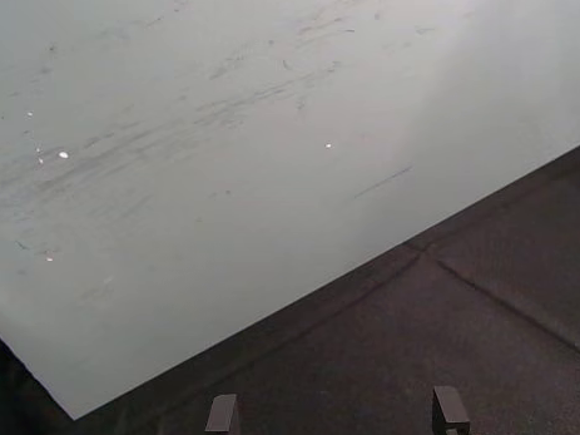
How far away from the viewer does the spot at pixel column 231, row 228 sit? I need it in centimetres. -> 70.8 cm
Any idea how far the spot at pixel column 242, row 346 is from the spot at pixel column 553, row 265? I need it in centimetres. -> 32.8 cm
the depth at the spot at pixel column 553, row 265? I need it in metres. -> 0.424 m
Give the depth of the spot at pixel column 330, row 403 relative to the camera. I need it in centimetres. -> 41.8 cm
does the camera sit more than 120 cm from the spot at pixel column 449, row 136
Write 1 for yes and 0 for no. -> 0
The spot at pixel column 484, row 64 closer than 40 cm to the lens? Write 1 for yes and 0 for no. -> 0
